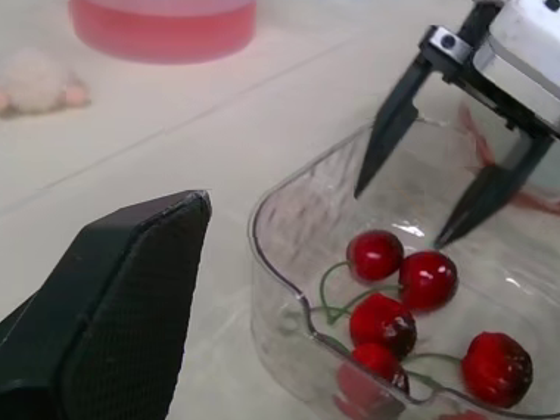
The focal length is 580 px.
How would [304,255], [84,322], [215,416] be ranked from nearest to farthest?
[84,322]
[215,416]
[304,255]

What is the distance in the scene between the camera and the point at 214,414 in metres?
0.257

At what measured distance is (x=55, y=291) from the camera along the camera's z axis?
6.9 centimetres

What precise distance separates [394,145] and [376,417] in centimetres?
13.6

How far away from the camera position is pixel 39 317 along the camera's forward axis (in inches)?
2.60

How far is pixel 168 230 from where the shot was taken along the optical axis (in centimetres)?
8.5

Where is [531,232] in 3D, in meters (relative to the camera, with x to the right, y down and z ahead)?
(0.160, 0.015, 0.355)

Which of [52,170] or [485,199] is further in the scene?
[52,170]

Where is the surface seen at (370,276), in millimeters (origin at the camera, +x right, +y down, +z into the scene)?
(48, 35, 303)

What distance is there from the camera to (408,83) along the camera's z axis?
0.274 meters

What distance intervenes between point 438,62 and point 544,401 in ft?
0.547

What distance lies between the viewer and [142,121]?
1.394 ft

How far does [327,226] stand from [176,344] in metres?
0.251

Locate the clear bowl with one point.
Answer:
(286, 329)

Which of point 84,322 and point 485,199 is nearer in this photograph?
point 84,322

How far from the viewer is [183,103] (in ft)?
1.470

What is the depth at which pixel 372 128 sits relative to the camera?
298 mm

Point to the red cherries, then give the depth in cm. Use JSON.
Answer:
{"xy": [426, 279], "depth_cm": 28.3}

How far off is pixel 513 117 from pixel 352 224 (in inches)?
4.70
